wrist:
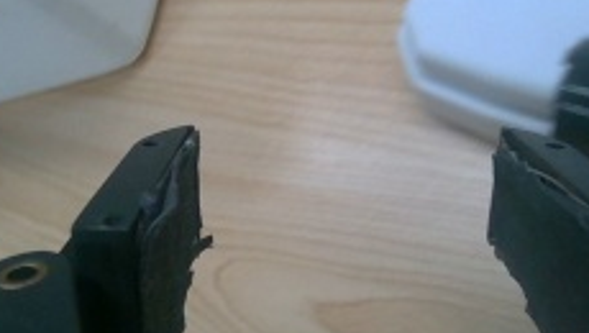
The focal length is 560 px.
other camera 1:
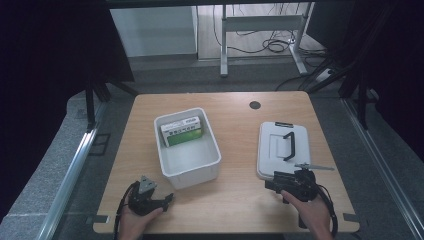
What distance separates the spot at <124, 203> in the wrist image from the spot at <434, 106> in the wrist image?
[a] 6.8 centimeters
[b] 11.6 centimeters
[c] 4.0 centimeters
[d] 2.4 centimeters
b
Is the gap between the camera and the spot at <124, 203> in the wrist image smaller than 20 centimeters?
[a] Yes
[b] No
a
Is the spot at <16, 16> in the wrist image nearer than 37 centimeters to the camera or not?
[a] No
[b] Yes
b
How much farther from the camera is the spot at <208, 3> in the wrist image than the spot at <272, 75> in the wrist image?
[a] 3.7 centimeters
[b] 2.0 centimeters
a
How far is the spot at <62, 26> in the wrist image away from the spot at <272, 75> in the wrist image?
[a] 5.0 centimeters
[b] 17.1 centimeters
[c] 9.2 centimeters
c
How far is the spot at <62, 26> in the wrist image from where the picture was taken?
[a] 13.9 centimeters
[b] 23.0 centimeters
b
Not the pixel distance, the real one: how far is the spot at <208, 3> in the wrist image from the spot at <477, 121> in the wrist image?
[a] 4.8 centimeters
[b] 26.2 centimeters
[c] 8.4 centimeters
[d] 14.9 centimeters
d
